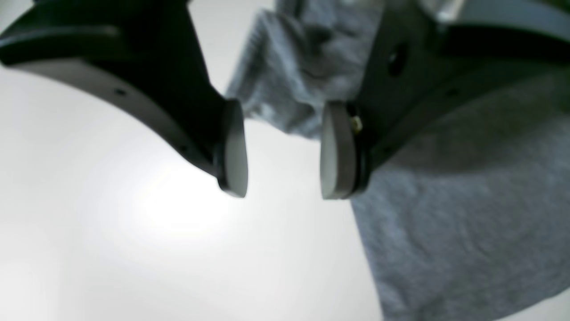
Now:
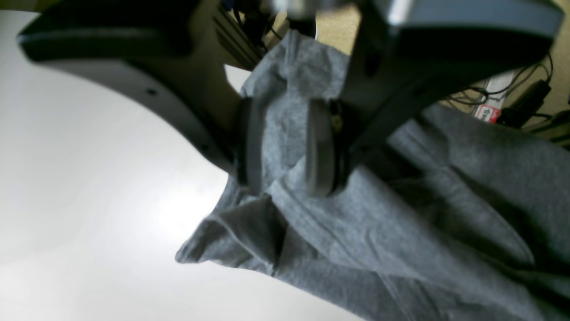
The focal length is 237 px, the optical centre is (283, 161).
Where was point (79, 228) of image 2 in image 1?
[79, 141]
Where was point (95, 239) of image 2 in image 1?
[100, 149]
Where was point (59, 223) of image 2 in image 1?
[51, 141]
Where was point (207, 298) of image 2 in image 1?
[251, 190]
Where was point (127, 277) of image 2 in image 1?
[147, 184]
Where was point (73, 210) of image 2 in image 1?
[69, 121]
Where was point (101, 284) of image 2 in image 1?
[112, 200]
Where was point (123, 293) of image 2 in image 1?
[143, 205]
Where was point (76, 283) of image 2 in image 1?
[78, 207]
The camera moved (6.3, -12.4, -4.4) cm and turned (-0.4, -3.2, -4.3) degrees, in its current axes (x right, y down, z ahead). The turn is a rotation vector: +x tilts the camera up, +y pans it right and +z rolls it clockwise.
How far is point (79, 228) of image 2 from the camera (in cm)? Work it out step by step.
Same point in image 1: (79, 141)
Lens distortion: small
With the camera's turn undone = (79, 141) rotated by (0.4, 3.2, 4.3) degrees = (103, 126)
Disparity in y = 126 - 228 = -102 px
Pixels from centre = 126 - 161 = -35 px
Depth = (focal length × move down - pixels from centre × move ahead) / disparity = (237 × (-12.4) - (-35) × (-4.4)) / (-102) = (-2938.8 - 154) / (-102) = -3092.8 / (-102) = 30.3 cm
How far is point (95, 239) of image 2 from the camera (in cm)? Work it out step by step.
Same point in image 1: (100, 149)
Lens distortion: small
With the camera's turn undone = (100, 149) rotated by (0.4, 3.2, 4.3) degrees = (122, 135)
Disparity in y = 135 - 239 = -104 px
Pixels from centre = 135 - 161 = -26 px
Depth = (focal length × move down - pixels from centre × move ahead) / disparity = (237 × (-12.4) - (-26) × (-4.4)) / (-104) = (-2938.8 - 114.4) / (-104) = -3053.2 / (-104) = 29.4 cm
